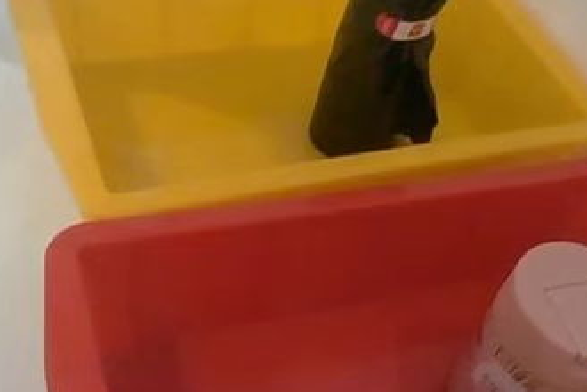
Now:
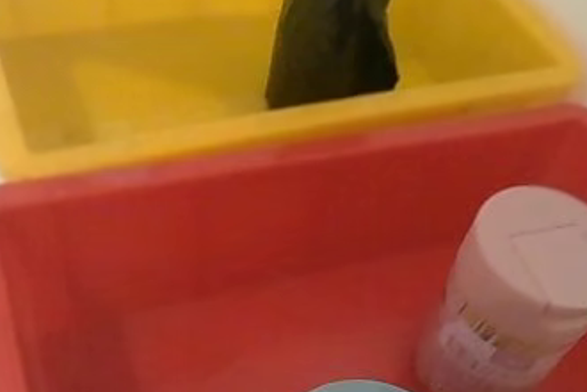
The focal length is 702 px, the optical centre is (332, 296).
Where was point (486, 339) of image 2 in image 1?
[518, 380]
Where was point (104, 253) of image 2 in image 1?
[167, 285]
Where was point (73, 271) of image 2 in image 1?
[139, 300]
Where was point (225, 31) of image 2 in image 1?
[271, 64]
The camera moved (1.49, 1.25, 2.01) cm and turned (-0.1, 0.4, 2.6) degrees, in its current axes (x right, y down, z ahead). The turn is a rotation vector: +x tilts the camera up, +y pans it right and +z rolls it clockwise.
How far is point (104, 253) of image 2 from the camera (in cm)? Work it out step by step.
Same point in image 1: (167, 285)
Lens distortion: small
Without the rotation = (167, 285) rotated by (0.1, -0.4, -2.6) degrees = (161, 291)
Parallax in x = 161 - 104 = 57 px
Pixels from centre = 161 - 332 = -171 px
Depth = (focal length * move right - pixels from centre * move ahead) / parallax = (702 * 1.49 - (-171) * 2.01) / 57 = (1045.98 - (-343.71)) / 57 = 1389.69 / 57 = 24.4 cm
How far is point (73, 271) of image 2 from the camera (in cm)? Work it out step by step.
Same point in image 1: (139, 300)
Lens distortion: small
Without the rotation = (139, 300) rotated by (0.1, -0.4, -2.6) degrees = (134, 308)
Parallax in x = 134 - 73 = 61 px
Pixels from centre = 134 - 332 = -198 px
Depth = (focal length * move right - pixels from centre * move ahead) / parallax = (702 * 1.49 - (-198) * 2.01) / 61 = (1045.98 - (-397.98)) / 61 = 1443.96 / 61 = 23.7 cm
